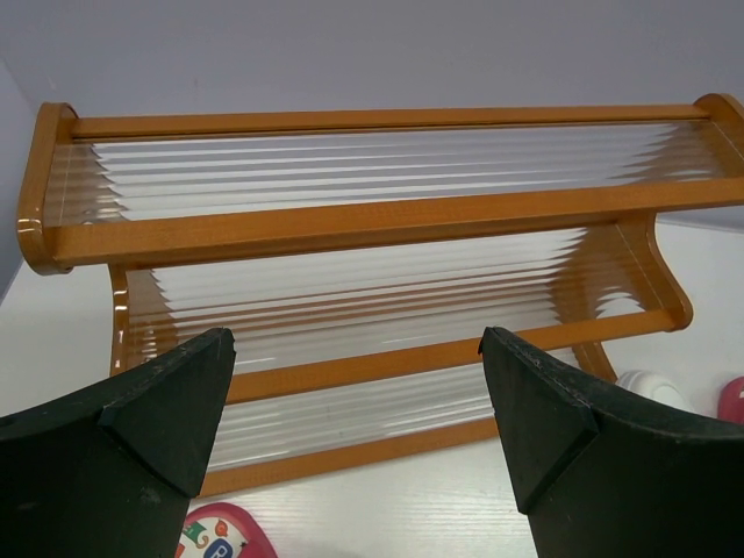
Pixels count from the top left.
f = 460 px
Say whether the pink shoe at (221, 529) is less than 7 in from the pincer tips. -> no
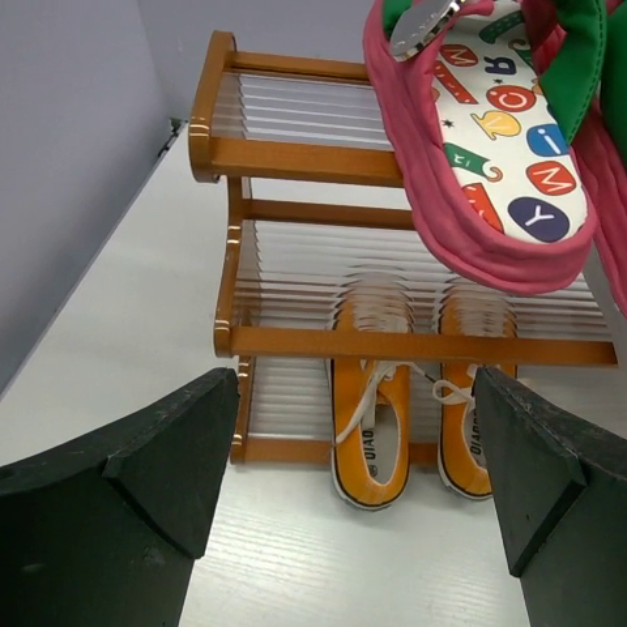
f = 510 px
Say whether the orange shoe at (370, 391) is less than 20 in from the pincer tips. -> yes
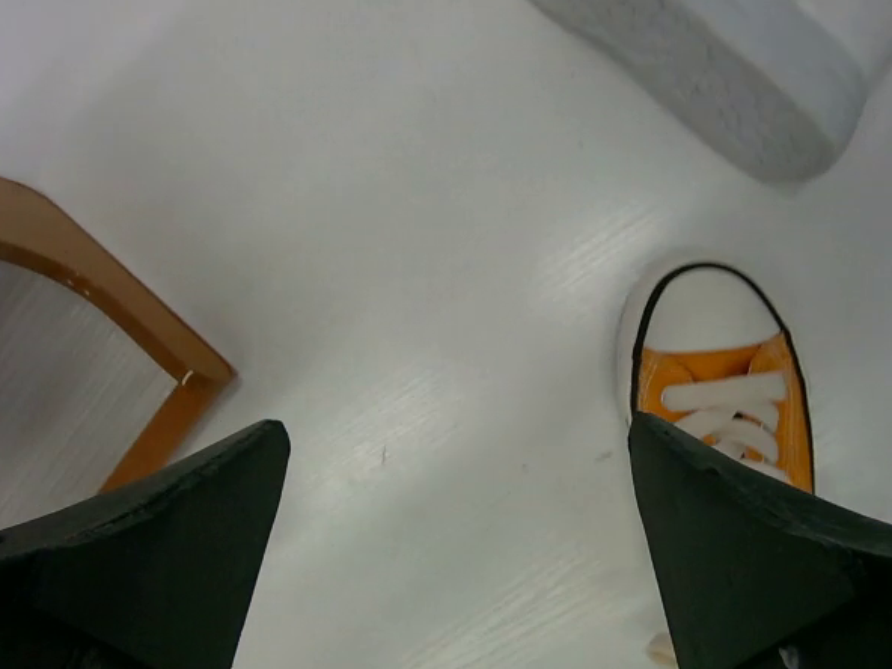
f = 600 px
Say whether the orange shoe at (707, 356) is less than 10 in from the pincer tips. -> yes
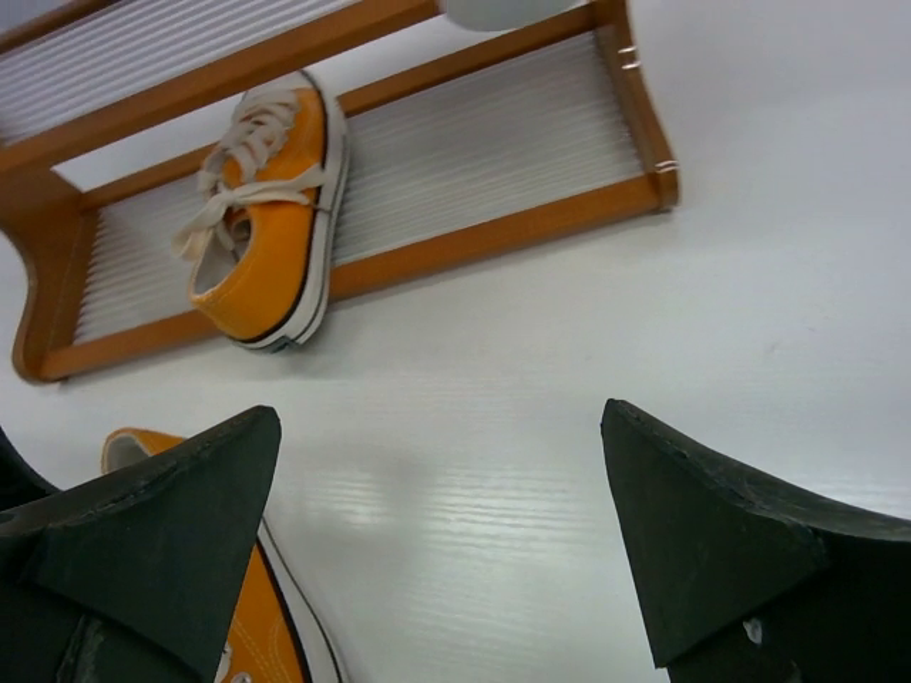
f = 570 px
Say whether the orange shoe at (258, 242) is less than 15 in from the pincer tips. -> yes
